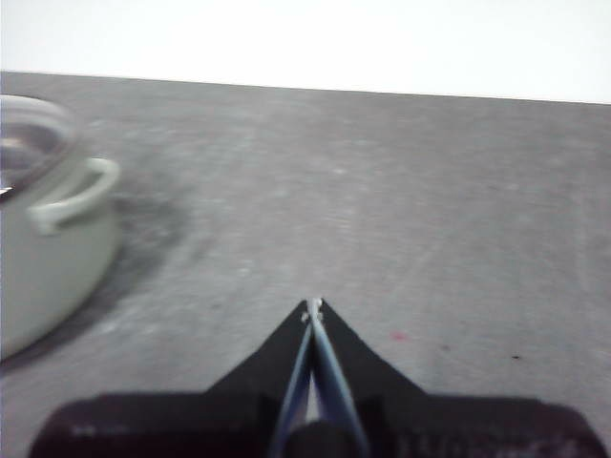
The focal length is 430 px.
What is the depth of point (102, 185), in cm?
31.3
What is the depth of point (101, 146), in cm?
62.4
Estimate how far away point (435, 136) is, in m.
0.62
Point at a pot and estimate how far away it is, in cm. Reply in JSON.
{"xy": [48, 259], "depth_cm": 31.3}
